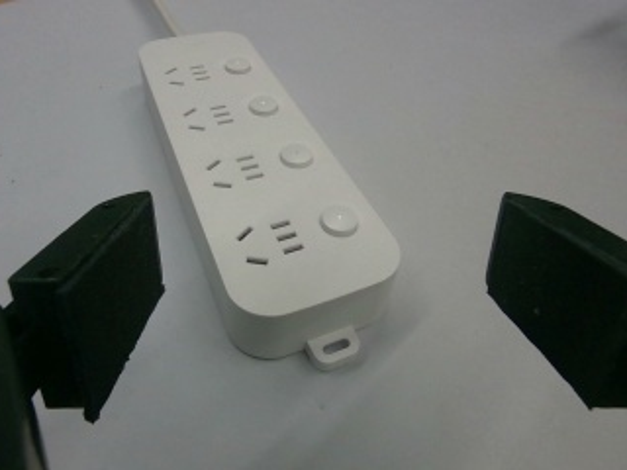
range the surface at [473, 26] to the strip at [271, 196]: 323 millimeters
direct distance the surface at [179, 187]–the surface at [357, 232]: 91 millimeters
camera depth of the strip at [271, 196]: 174 millimeters
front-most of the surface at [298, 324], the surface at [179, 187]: the surface at [298, 324]
